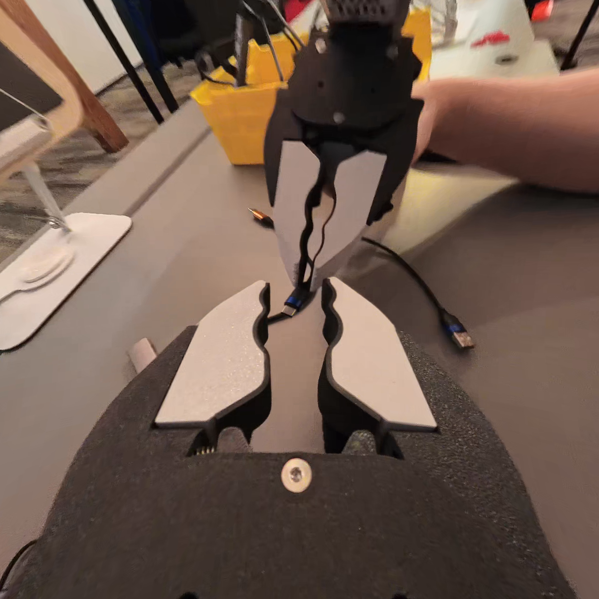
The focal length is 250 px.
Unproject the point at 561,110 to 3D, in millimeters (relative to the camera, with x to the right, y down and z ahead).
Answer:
(212, -153, 203)

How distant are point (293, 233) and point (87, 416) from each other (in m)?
0.24

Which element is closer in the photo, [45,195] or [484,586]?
[484,586]

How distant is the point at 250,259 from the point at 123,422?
0.24 m

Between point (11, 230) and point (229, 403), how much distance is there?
10.279 feet

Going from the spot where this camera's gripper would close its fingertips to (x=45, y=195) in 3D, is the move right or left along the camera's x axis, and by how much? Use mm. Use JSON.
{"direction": "left", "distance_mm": 337}

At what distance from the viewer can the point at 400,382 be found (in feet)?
0.24

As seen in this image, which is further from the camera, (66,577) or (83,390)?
(83,390)

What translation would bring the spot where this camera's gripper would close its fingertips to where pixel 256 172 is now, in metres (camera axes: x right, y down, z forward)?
(-0.066, -0.190, 0.250)

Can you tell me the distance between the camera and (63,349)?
0.892 feet

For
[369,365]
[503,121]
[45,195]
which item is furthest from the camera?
[45,195]

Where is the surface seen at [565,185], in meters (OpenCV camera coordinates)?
(0.252, -0.108, 0.238)

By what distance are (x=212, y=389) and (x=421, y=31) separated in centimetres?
52.9

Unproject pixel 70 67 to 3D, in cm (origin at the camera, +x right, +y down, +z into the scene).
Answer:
(-187.3, -189.4, 205.2)

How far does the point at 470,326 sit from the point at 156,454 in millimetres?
223

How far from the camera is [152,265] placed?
0.32 metres

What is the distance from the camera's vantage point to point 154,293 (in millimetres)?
291

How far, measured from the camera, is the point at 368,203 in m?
0.15

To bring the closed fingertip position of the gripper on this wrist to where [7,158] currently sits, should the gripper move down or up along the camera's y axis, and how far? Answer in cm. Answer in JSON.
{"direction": "up", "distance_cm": 12.7}

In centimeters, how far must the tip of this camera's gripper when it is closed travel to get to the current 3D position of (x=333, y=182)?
6.7

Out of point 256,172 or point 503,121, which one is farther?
point 256,172

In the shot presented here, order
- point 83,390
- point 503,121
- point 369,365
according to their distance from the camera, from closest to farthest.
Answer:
point 369,365
point 503,121
point 83,390

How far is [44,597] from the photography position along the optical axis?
0.121ft

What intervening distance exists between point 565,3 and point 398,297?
4.02 m

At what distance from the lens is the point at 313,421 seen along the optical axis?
0.609 ft

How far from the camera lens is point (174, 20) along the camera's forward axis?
2140mm

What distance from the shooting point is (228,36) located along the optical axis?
3.521ft
